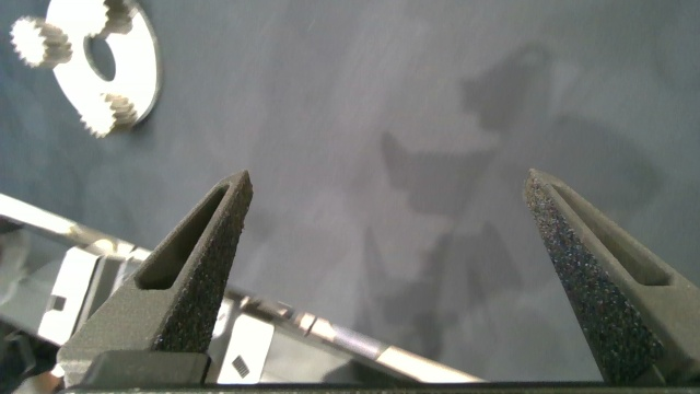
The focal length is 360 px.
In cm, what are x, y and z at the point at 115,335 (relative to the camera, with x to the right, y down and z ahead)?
(-4.6, 2.6, 6.7)

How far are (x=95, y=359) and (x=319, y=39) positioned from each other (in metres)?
0.268

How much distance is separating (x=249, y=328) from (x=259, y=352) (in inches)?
1.33

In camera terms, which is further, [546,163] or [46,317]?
[46,317]

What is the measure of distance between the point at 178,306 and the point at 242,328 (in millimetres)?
444

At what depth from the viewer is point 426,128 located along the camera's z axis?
27.5 centimetres

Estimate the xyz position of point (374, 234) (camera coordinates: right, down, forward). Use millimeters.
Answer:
(17, 34, 320)

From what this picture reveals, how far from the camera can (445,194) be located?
286mm

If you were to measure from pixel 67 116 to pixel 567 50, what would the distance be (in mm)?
509

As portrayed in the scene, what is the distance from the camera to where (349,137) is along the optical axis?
299 millimetres

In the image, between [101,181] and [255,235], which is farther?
[101,181]

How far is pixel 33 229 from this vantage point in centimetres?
58.5

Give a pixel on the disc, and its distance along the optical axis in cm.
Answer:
(138,66), 34.2 cm

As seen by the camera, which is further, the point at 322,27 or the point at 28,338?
the point at 28,338

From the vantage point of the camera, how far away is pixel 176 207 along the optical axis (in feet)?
1.297

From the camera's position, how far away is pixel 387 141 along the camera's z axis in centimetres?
28.9

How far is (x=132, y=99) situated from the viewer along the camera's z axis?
13.99 inches

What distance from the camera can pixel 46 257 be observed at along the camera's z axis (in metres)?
0.569
